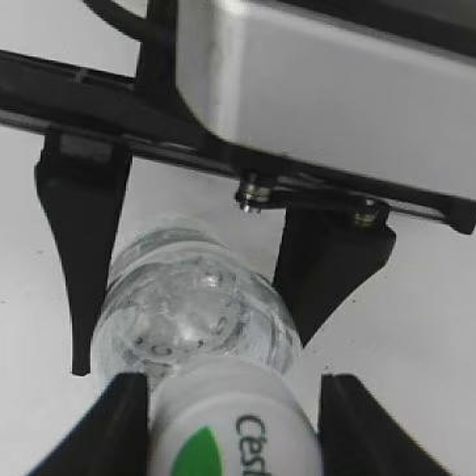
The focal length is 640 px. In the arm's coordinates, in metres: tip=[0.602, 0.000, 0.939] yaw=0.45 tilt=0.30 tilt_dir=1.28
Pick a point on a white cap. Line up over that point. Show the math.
White cap: at (234, 462)
Going straight down, the gripper lands at: (237, 425)
Error right in the picture ≈ -0.005 m
Error up in the picture ≈ 0.001 m
Picture right, in the arm's axes = (cos(yaw), sin(yaw)) = (cos(0.45), sin(0.45)) = (0.900, 0.435)
Picture up, in the arm's axes = (-sin(yaw), cos(yaw)) = (-0.435, 0.900)
Move = error right × picture right + error up × picture up = -0.005 × (0.900, 0.435) + 0.001 × (-0.435, 0.900) = (-0.005, -0.001) m
New position = tip + move = (0.602, 0.000) + (-0.005, -0.001) = (0.597, -0.001) m
Length of the move = √((-0.005)² + (-0.001)²) = 0.005 m
Already lined up (within 0.02 m)? 0.005 < 0.02, so yes
